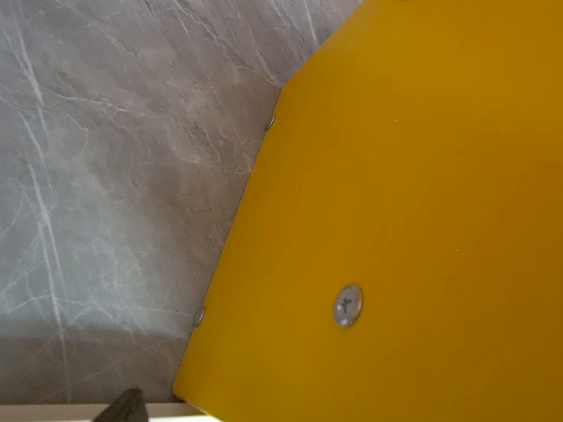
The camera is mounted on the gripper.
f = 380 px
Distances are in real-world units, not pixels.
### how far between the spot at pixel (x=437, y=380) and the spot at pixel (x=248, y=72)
24.3 centimeters.

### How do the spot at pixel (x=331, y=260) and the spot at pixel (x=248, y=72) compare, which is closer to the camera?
The spot at pixel (x=331, y=260).

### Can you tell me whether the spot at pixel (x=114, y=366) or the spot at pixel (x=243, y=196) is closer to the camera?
The spot at pixel (x=114, y=366).

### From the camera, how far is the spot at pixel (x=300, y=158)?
18.3 centimeters.

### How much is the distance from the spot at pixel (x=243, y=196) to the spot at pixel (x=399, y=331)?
17.5 centimeters.

